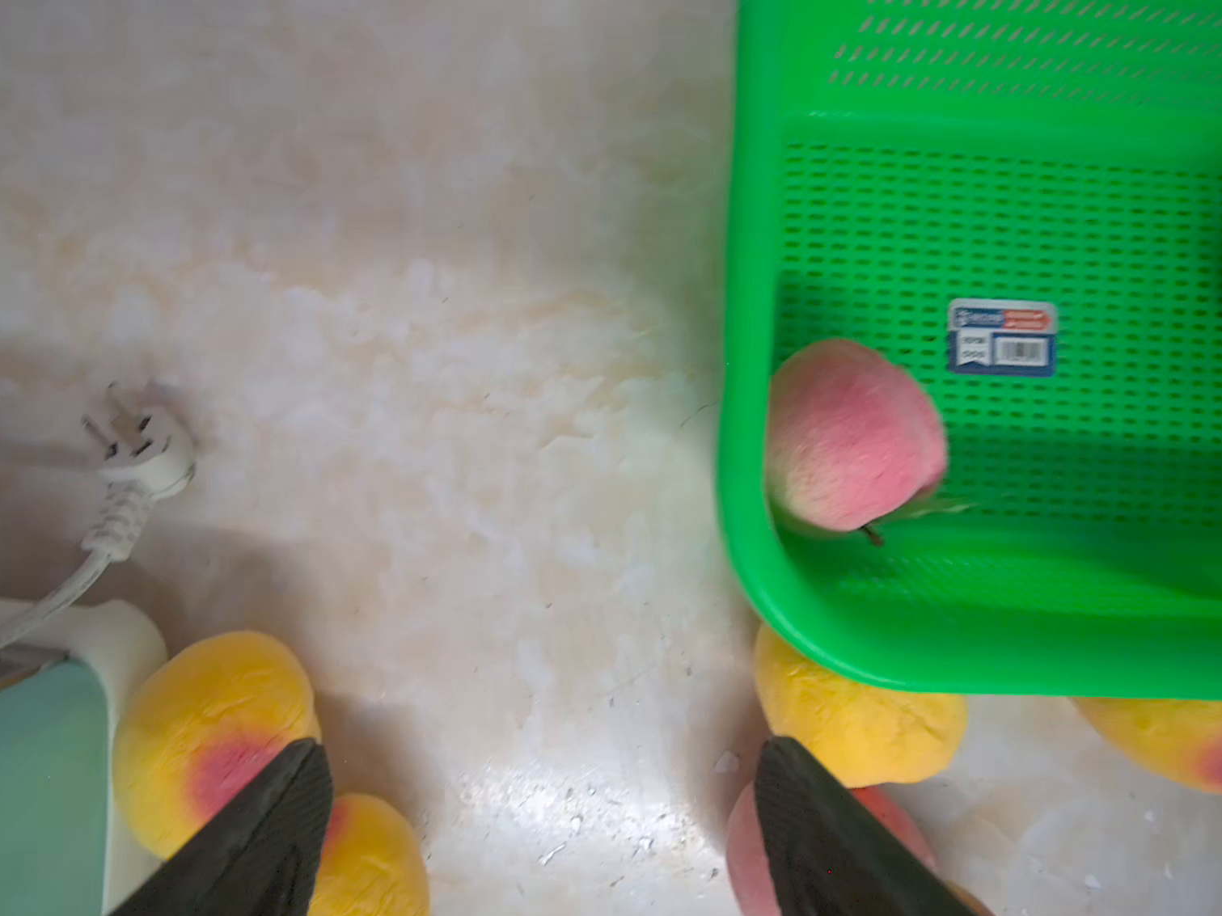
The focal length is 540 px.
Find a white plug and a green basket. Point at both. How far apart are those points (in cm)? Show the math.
White plug: pixel (148, 449), depth: about 23.2 cm
Green basket: pixel (990, 149), depth: about 26.4 cm
Gap across the image: about 41.2 cm
Depth gap = 26.4 - 23.2 = 3.2 cm
Distance = sqrt(gap across the image^2 + depth gap^2) = sqrt(41.2^2 + 3.2^2) = 41.3 cm
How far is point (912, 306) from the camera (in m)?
0.263
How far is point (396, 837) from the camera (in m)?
0.228
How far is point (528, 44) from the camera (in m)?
0.264
